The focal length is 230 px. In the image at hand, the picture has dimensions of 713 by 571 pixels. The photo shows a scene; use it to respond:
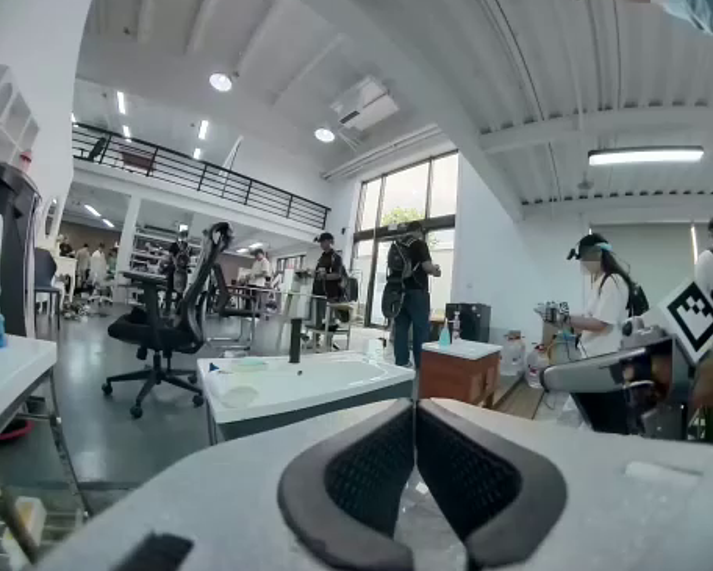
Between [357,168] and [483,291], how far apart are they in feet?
16.712

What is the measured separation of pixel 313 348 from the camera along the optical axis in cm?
294.4

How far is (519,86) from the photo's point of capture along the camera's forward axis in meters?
1.281

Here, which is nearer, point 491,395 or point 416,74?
point 416,74

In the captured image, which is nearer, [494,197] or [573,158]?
[573,158]

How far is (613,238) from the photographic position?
2148 mm

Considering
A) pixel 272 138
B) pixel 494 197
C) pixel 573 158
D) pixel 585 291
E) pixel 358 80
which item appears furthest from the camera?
pixel 272 138

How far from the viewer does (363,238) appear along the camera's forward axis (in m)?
6.574

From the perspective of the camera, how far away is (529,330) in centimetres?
296.0

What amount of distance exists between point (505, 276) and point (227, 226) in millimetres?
3781

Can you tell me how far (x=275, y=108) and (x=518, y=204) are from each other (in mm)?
6515

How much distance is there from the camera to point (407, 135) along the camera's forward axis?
4.860 meters

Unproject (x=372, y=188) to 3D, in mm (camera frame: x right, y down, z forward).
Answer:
(409, -2855, 6690)

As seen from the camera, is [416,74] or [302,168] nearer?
[416,74]

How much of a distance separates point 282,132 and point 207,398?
730.8cm

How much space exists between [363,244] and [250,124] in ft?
14.571

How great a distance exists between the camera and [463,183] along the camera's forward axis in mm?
4172

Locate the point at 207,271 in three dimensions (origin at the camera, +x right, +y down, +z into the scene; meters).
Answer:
(-0.909, -0.082, 1.386)

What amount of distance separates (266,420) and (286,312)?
238.6cm

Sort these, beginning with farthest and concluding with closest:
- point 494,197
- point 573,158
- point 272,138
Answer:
point 272,138
point 494,197
point 573,158

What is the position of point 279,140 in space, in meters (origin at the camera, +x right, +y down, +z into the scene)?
(-2.289, -3.968, 6.046)

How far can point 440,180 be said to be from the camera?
494.3cm

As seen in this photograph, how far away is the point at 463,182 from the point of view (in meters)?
4.174
